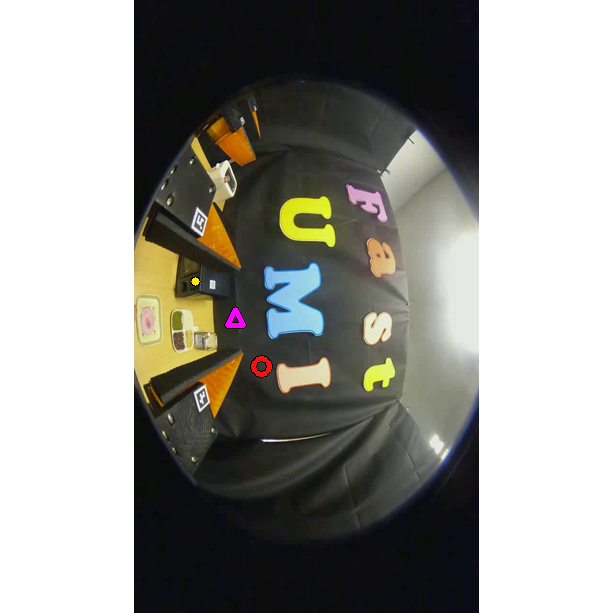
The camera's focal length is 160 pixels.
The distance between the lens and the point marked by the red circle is 73.3 cm.
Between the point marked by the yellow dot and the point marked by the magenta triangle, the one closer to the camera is the point marked by the yellow dot.
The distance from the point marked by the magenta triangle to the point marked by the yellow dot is 38.0 cm.
